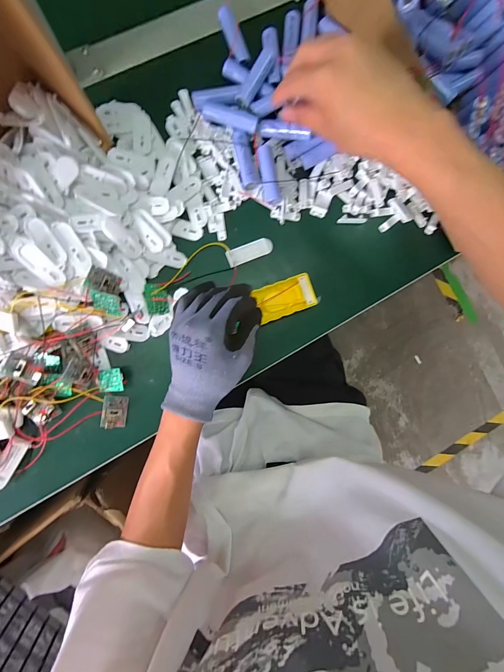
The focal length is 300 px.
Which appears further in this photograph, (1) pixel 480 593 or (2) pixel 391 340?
(2) pixel 391 340

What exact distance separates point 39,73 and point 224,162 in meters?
0.185

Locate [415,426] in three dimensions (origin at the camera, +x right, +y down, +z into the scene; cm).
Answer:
(66.5, 36.7, 120.7)

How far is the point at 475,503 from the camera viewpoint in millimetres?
252

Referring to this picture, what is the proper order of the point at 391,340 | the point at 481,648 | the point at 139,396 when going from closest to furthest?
the point at 481,648, the point at 139,396, the point at 391,340

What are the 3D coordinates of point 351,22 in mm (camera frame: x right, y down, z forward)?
(114, -362, 342)

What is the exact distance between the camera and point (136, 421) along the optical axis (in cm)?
35.8

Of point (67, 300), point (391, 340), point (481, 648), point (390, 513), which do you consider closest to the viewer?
point (481, 648)

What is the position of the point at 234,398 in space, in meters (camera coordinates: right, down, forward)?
(-0.028, 0.101, 0.483)

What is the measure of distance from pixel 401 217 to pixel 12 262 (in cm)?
45.7

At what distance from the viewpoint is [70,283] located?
31.4 centimetres

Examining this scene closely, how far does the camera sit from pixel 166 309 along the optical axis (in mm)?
354

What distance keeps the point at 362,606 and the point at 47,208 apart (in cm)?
44.7

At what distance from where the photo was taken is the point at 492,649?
0.173m

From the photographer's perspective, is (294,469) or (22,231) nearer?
(22,231)

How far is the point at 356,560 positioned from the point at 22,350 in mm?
386

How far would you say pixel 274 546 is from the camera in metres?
0.349

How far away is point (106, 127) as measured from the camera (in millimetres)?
336

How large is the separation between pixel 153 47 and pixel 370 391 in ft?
3.793

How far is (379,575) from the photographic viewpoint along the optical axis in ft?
0.809

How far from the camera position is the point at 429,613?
0.205m

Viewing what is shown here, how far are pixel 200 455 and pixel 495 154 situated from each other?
0.527 metres
